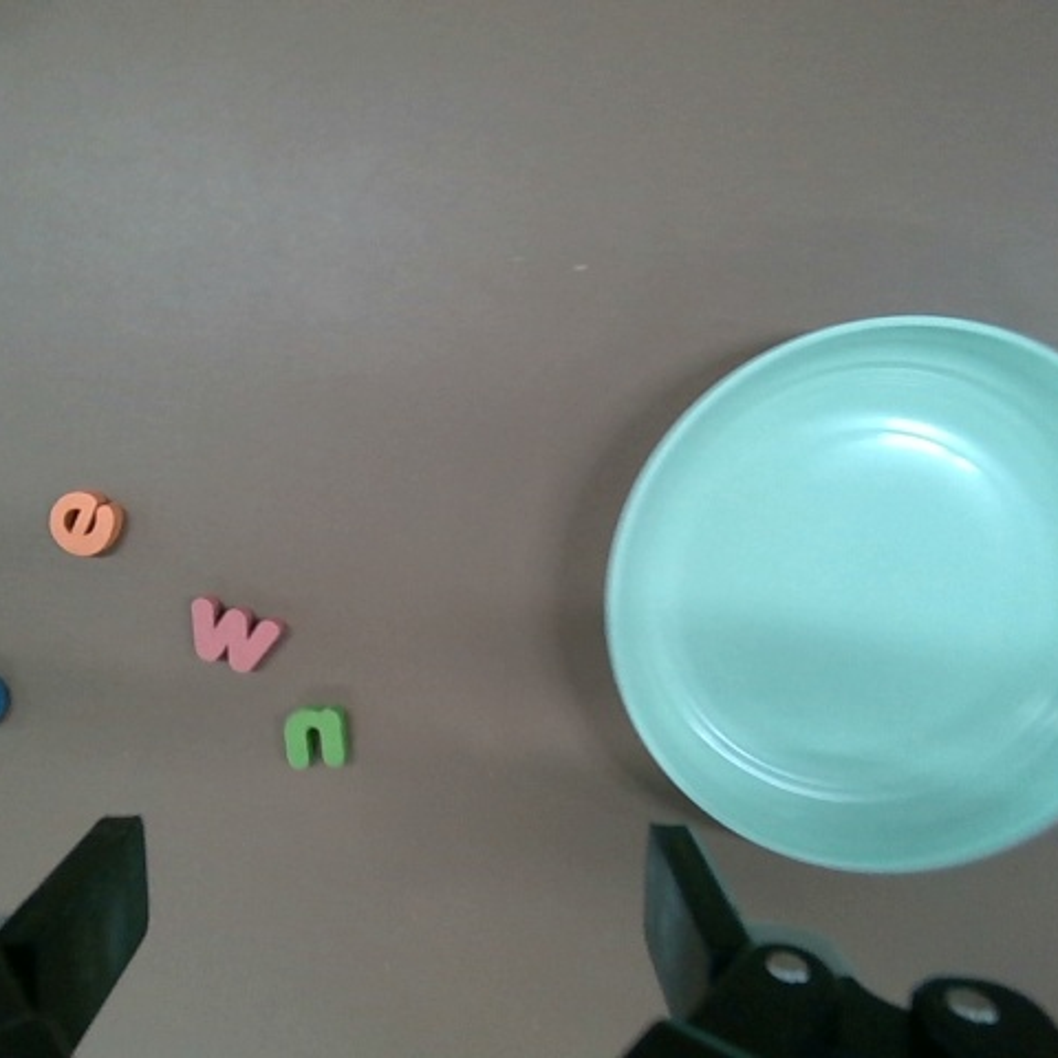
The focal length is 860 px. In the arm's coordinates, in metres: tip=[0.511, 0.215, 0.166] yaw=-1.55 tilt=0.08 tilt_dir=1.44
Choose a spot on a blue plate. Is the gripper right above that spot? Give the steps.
Blue plate: pixel (882, 585)
Spot straight below the gripper: (464, 638)
Error right in the image ≈ 0.157 m
Error up in the image ≈ 0.023 m
Image right, in the arm's axes = (cos(yaw), sin(yaw)) = (cos(-1.55), sin(-1.55)) = (0.021, -1.000)
Image up, in the arm's axes = (-sin(yaw), cos(yaw)) = (1.000, 0.021)
Move = error right × image right + error up × image up = 0.157 × (0.021, -1.000) + 0.023 × (1.000, 0.021) = (0.026, -0.157) m
Target = tip + move = (0.511, 0.215) + (0.026, -0.157) = (0.537, 0.058) m
Distance to move = √(0.026² + (-0.157)²) = 0.159 m
Lined up (within 0.02 m)? 0.159 ≥ 0.02, so no
